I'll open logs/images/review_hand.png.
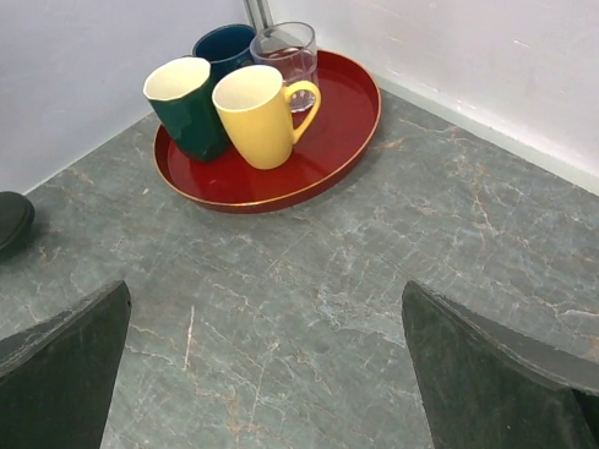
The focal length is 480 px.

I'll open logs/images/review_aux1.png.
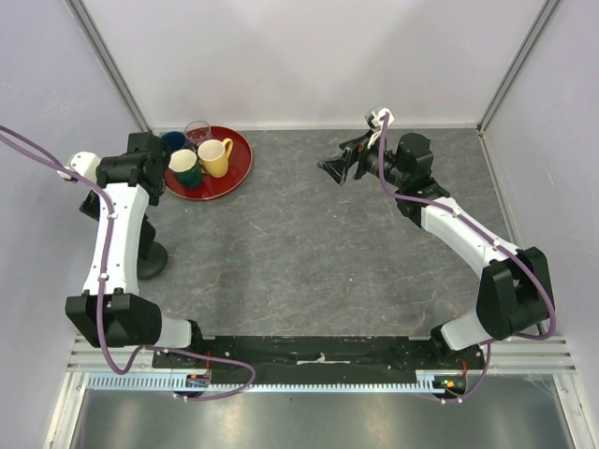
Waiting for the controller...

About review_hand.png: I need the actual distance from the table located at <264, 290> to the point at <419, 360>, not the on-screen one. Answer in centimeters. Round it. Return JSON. {"estimate_cm": 36}
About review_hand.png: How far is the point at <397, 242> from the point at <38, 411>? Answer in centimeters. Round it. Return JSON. {"estimate_cm": 43}
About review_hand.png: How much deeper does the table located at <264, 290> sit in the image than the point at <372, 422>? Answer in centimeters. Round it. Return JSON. {"estimate_cm": 10}
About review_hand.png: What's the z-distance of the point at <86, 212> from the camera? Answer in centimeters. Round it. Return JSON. {"estimate_cm": 61}
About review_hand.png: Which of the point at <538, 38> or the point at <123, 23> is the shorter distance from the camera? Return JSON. {"estimate": "point at <538, 38>"}
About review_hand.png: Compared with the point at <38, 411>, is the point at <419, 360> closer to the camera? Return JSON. {"estimate": false}
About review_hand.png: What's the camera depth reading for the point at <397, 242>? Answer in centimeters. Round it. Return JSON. {"estimate_cm": 49}
